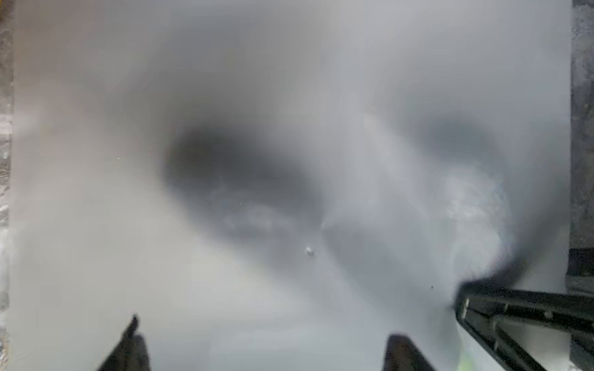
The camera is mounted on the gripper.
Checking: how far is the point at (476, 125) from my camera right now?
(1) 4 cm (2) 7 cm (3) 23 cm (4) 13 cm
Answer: 3
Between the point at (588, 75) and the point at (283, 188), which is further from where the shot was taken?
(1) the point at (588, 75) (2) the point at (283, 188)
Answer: 1
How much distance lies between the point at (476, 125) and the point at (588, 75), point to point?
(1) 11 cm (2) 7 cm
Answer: 2
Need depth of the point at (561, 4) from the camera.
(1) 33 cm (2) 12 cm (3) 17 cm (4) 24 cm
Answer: 4
